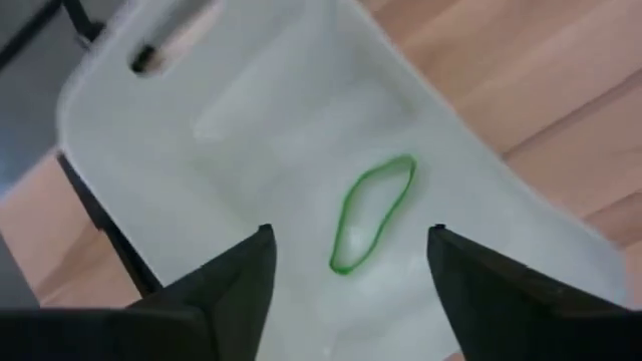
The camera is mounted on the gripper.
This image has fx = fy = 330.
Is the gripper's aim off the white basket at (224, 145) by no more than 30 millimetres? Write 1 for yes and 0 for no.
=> 0
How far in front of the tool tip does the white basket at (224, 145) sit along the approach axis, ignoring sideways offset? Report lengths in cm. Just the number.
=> 11
